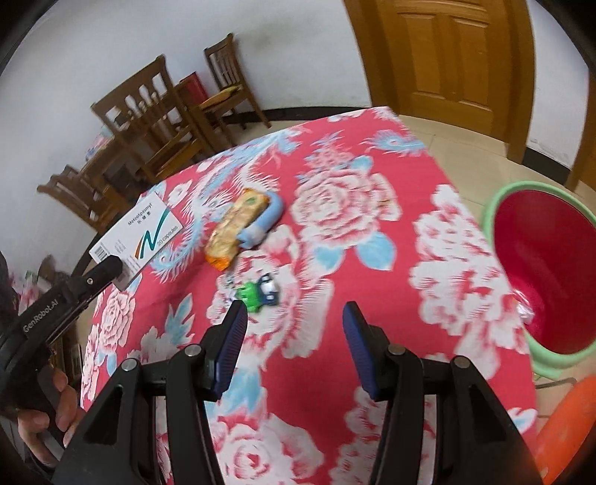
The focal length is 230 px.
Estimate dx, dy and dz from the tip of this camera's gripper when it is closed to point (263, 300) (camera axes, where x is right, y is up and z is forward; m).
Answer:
(-0.028, -0.007, 0.054)

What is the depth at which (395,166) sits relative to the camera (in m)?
0.24

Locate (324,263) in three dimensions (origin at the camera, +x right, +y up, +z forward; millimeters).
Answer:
(24, -14, 197)

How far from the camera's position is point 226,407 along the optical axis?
0.15 m

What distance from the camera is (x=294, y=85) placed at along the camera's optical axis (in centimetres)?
137.8

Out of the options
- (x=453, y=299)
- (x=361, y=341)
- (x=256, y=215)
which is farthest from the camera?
(x=256, y=215)

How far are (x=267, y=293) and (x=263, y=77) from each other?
186.1 centimetres

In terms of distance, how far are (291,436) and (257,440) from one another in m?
0.03

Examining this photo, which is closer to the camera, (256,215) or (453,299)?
(453,299)

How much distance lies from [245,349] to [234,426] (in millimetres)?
69

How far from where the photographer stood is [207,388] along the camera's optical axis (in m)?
0.06

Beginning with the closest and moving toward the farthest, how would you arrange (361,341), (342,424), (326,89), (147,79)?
(361,341), (342,424), (147,79), (326,89)

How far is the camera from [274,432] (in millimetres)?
126

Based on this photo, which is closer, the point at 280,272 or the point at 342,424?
the point at 342,424

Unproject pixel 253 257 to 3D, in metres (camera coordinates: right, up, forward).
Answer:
(-0.043, -0.011, 0.228)

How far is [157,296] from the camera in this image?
0.24 metres

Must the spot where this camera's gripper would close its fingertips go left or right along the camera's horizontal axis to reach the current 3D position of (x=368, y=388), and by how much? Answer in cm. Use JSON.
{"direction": "right", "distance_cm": 2.5}

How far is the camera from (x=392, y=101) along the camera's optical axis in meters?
1.17

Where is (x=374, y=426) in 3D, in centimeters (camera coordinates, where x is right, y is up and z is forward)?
(5.2, -11.8, 11.0)

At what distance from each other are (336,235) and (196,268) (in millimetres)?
163

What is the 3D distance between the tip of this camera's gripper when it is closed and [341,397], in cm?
7.2

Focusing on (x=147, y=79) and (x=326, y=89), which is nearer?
(x=147, y=79)

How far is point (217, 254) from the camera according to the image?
225 millimetres

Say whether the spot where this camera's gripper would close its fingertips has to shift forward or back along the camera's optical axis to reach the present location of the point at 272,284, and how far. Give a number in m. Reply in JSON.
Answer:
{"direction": "forward", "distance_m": 0.061}

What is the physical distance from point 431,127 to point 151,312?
5.189 ft

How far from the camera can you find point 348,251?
19.6cm

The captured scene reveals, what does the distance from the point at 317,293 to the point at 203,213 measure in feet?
0.70
